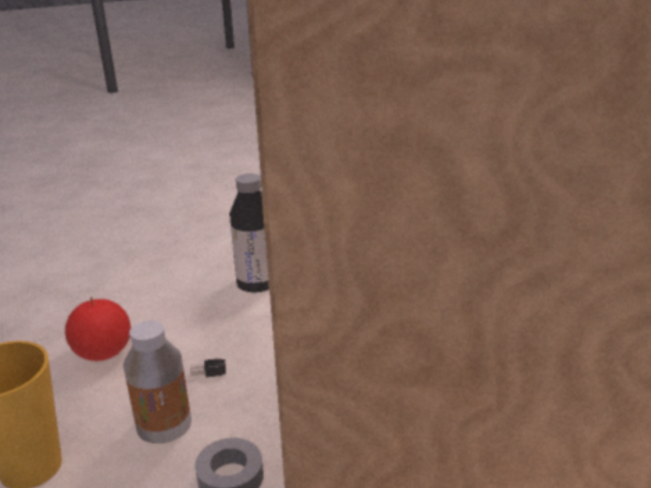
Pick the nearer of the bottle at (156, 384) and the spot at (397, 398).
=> spot at (397, 398)
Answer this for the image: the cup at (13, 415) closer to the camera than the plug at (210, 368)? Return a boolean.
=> True
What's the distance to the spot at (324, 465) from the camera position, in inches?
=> 16.4
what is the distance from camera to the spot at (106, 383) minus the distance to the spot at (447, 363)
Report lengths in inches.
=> 13.5
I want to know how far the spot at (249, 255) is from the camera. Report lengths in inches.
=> 33.2
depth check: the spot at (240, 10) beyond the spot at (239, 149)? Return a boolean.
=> True
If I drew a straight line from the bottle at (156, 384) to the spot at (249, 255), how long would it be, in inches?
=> 10.6
